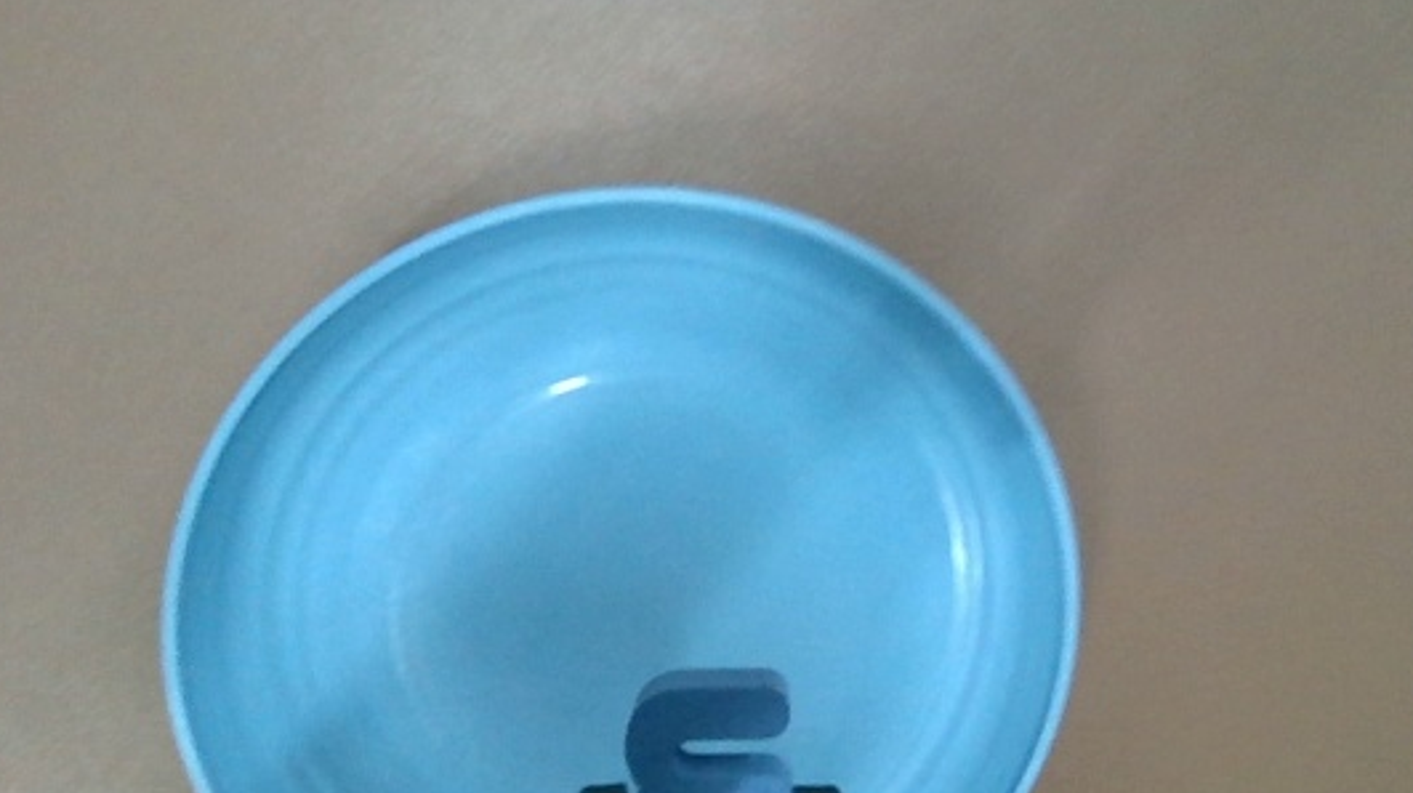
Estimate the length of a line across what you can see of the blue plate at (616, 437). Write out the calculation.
True size ≈ 19.0 cm
Edge pixels: (167, 613), (1068, 507)
Size in the image = √((1068 - 167)² + (613 - 507)²) = 907 px
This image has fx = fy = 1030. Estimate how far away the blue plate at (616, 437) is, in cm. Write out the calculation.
Distance from the camera = focal length · true size / size in the image = 1030 · 19.0 / 907 = 21.6 cm
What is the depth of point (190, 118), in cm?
21.0
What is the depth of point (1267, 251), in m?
0.254
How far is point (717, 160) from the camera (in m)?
0.229
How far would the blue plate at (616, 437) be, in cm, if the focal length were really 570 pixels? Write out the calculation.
Distance from the camera = focal length · true size / size in the image = 570 · 19.0 / 907 = 11.9 cm
